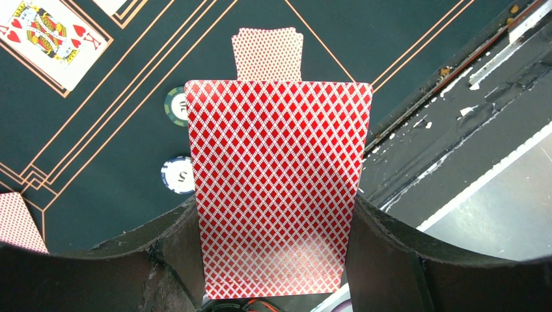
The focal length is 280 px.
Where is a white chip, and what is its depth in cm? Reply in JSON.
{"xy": [177, 174], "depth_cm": 29.4}
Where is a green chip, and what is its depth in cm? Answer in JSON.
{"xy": [176, 106], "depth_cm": 28.0}
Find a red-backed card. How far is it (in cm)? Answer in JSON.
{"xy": [267, 53], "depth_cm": 27.8}
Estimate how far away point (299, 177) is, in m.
0.106
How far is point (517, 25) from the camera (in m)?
0.289
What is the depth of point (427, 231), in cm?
35.3
